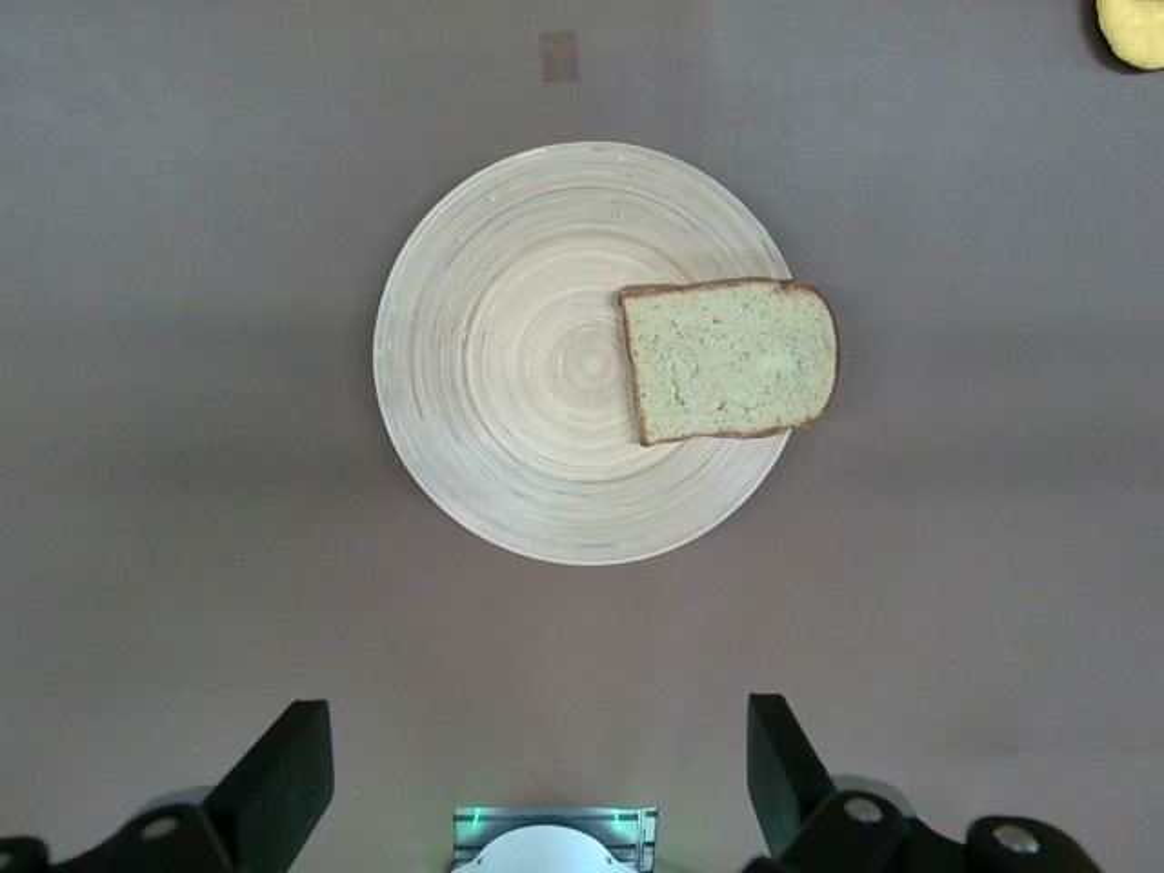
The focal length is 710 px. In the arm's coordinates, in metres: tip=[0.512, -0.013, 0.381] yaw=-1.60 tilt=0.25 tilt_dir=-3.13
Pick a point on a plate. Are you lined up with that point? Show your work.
Plate: pixel (530, 364)
Spot straight below the gripper: (567, 358)
Gap right in the picture ≈ -0.028 m
Gap up in the picture ≈ -0.004 m
Picture right, in the arm's axes = (cos(yaw), sin(yaw)) = (cos(-1.60), sin(-1.60)) = (-0.029, -1.000)
Picture up, in the arm's axes = (-sin(yaw), cos(yaw)) = (1.000, -0.029)
Move = gap right × picture right + gap up × picture up = -0.028 × (-0.029, -1.000) + (-0.004) × (1.000, -0.029) = (-0.003, 0.028) m
Goal = tip + move = (0.512, -0.013) + (-0.003, 0.028) = (0.509, 0.015) m
Length of the move = √((-0.003)² + 0.028²) = 0.028 m
Lined up (within 0.02 m)? 0.028 ≥ 0.02, so no
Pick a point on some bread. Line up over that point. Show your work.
Bread: pixel (732, 357)
Spot straight below the gripper: (567, 358)
Gap right in the picture ≈ 0.115 m
Gap up in the picture ≈ 0.006 m
Picture right, in the arm's axes = (cos(yaw), sin(yaw)) = (cos(-1.60), sin(-1.60)) = (-0.029, -1.000)
Picture up, in the arm's axes = (-sin(yaw), cos(yaw)) = (1.000, -0.029)
Move = gap right × picture right + gap up × picture up = 0.115 × (-0.029, -1.000) + 0.006 × (1.000, -0.029) = (0.003, -0.115) m
Goal = tip + move = (0.512, -0.013) + (0.003, -0.115) = (0.515, -0.128) m
Length of the move = √(0.003² + (-0.115)²) = 0.115 m
Lined up before moving (within 0.02 m)? 0.115 ≥ 0.02, so no
